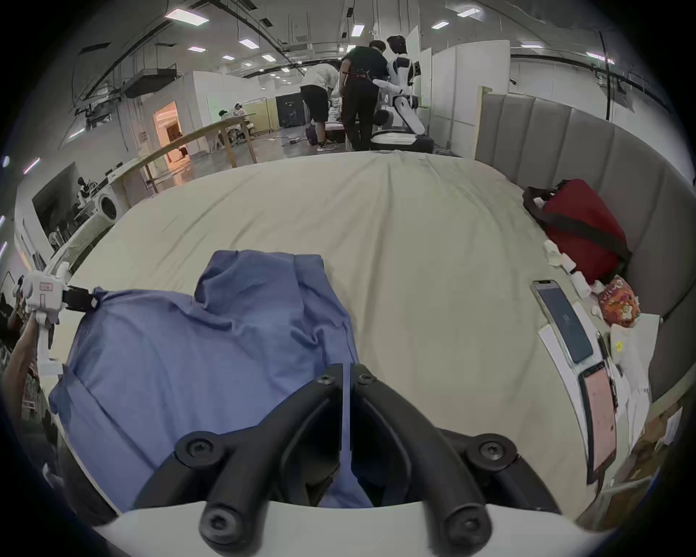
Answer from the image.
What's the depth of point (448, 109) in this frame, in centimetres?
~208.4 cm.
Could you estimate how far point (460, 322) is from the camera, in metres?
~0.204 m.
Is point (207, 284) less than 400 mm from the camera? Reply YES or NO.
YES.
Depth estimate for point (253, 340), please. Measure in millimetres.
~182 mm.
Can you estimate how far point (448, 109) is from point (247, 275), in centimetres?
~345.4 cm.
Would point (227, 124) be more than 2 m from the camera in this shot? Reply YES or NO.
NO.
